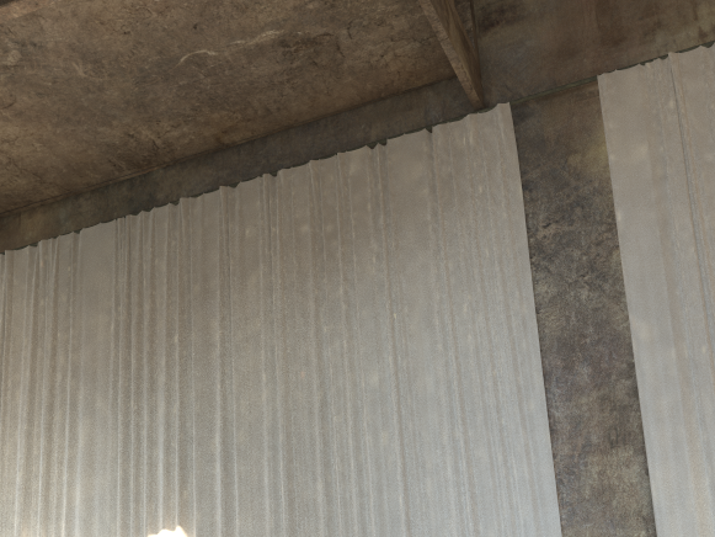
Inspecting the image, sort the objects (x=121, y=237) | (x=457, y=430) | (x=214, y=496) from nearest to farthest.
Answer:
1. (x=457, y=430)
2. (x=214, y=496)
3. (x=121, y=237)

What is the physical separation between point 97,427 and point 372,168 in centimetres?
450

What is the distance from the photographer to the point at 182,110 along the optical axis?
13.6 meters

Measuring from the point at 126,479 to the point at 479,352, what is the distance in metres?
4.45

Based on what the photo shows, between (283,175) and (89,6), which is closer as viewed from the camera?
(89,6)

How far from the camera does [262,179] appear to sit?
13.7 metres

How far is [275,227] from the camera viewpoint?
43.5 ft

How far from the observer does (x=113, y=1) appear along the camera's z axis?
12.0m

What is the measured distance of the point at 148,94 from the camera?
43.7ft

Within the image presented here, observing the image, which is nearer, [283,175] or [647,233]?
[647,233]

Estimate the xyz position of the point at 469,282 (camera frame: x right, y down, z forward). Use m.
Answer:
(1.21, 0.16, 11.88)

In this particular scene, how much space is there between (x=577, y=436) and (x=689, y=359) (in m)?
1.33

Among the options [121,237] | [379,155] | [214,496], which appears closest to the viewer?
[214,496]

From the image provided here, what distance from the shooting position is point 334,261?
41.7 feet

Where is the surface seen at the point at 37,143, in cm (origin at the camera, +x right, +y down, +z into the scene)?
(-394, -148, 1403)

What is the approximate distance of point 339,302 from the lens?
12453mm

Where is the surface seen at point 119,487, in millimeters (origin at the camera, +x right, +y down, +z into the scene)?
(-2786, 2522, 12486)

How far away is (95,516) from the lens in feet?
41.1

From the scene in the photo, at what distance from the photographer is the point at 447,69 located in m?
13.2

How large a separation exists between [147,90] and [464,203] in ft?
13.0

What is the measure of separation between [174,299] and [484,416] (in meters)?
4.38

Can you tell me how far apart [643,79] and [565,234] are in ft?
6.01
